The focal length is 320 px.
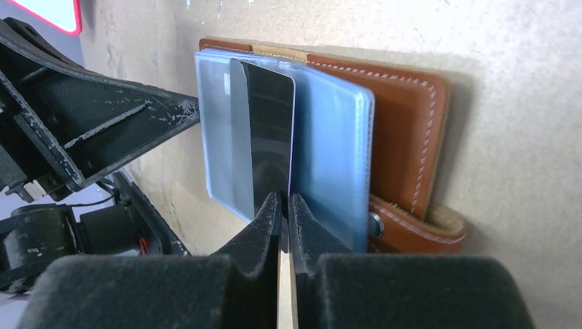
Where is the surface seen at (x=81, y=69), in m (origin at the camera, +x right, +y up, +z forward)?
(-0.119, 0.054, 0.181)

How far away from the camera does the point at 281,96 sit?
0.129 m

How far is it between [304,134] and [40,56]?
14.5 cm

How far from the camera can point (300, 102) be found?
0.127 m

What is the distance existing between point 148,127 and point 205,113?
3.6 centimetres

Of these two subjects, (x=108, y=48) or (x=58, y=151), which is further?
(x=108, y=48)

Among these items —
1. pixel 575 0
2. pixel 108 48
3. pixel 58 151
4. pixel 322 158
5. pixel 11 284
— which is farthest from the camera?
pixel 108 48

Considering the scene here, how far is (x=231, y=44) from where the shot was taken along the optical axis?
17.2 centimetres

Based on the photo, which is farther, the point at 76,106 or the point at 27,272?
the point at 27,272

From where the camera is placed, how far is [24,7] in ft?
1.307

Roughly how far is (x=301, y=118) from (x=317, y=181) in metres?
0.026

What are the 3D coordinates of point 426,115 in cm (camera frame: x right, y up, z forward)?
(4.0, 1.5, 9.6)

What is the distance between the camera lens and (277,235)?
0.092m

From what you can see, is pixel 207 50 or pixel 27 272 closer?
pixel 207 50

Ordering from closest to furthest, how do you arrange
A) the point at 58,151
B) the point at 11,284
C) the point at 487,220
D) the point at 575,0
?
the point at 575,0, the point at 487,220, the point at 58,151, the point at 11,284

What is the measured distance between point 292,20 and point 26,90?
14.1 cm

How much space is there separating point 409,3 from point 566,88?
0.048 metres

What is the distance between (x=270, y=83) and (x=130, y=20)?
0.782 ft

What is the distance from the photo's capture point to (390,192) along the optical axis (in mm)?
111

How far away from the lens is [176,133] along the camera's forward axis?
19.5 centimetres

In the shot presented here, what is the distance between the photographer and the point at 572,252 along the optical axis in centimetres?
8.1

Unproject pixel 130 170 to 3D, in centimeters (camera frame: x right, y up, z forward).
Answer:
(-22.2, -0.8, 44.2)

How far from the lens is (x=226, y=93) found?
0.537 ft
